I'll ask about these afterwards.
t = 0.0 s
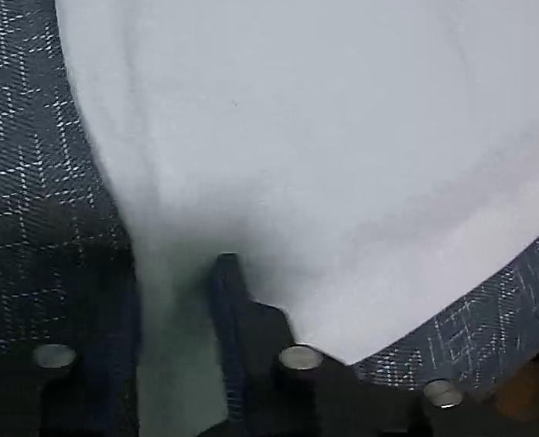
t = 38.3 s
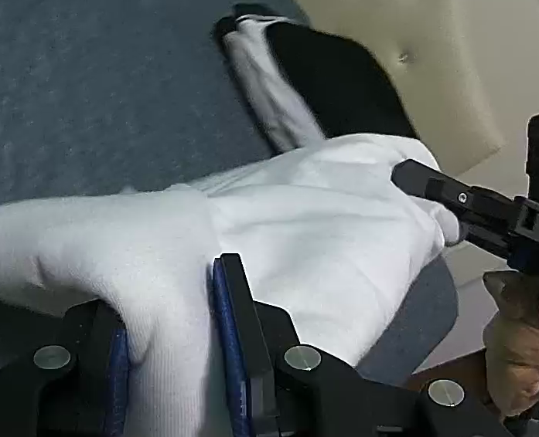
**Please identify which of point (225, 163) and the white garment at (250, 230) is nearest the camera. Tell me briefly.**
The white garment at (250, 230), I think.

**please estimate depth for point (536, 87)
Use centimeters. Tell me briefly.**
Around 79.1 cm.

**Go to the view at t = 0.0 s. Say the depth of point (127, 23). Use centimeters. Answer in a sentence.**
Point (127, 23) sits about 13.5 cm away.

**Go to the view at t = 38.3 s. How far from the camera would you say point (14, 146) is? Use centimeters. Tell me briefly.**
Approximately 38.7 cm.

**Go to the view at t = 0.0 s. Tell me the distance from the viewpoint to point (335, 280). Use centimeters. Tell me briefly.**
14.8 cm or so.

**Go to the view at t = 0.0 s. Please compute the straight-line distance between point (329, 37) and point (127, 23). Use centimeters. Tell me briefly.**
Around 7.3 cm, point to point.

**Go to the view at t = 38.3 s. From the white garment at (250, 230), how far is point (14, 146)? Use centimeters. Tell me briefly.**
roughly 32.9 cm

